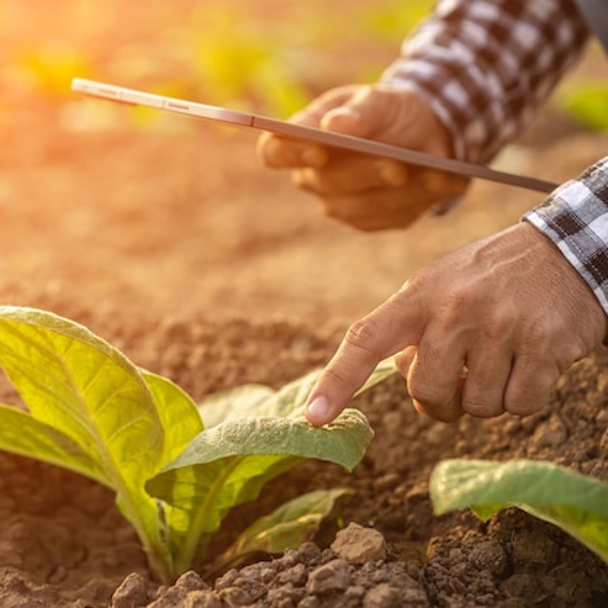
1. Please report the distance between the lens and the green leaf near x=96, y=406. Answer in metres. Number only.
0.845
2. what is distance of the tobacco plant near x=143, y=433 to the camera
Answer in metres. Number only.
0.855
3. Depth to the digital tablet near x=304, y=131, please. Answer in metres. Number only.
0.884
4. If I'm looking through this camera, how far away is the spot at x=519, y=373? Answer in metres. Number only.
0.804
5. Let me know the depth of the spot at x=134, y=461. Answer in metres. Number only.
0.868
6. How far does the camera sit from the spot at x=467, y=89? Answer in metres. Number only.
1.139
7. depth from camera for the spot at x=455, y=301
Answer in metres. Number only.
0.798
